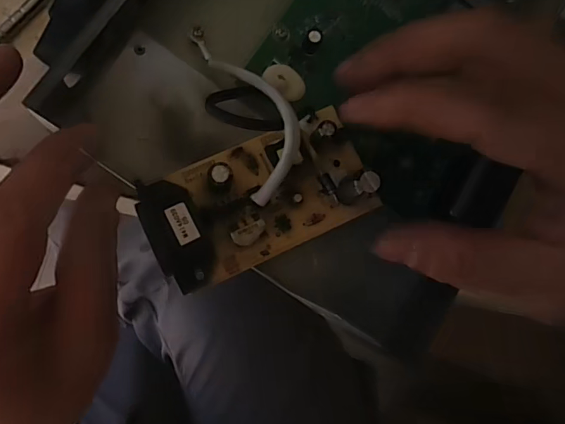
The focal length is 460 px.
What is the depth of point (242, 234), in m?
0.174
